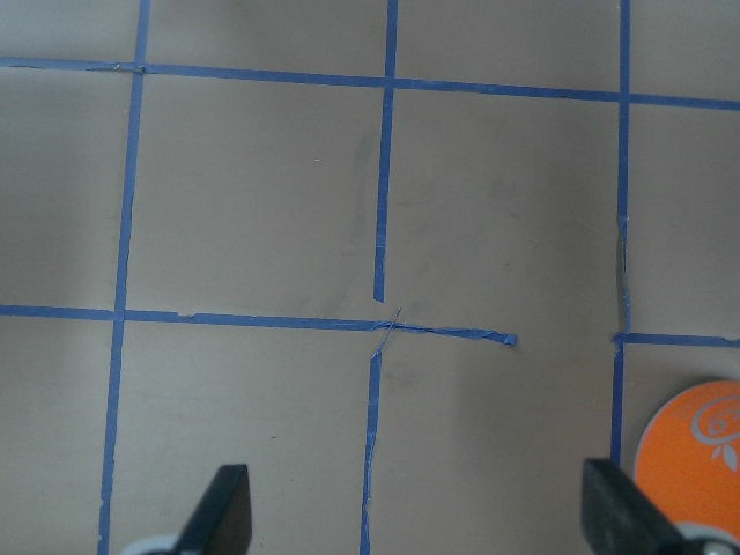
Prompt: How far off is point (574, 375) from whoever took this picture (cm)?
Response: 52.1

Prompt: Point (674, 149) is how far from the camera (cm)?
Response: 53.5

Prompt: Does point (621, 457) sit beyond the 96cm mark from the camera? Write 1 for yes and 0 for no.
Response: 0

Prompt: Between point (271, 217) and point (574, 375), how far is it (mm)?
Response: 330

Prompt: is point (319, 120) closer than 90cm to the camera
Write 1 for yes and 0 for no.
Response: 1

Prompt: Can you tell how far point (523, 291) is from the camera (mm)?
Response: 523

